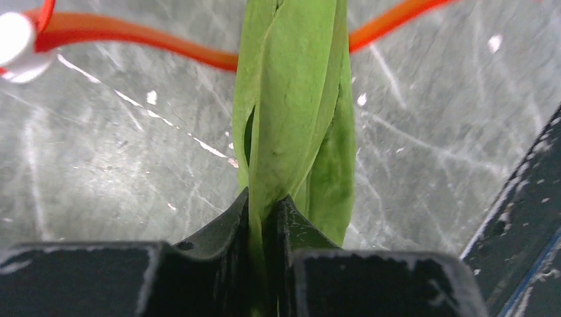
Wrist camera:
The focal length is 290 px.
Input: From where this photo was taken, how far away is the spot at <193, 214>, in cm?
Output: 19.9
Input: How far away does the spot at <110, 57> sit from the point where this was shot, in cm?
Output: 18.0
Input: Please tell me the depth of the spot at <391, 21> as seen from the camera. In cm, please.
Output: 19.5
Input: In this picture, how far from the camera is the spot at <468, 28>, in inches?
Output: 7.9
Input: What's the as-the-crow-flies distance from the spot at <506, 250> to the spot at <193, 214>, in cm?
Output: 24.6
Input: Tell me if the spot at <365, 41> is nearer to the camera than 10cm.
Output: nope
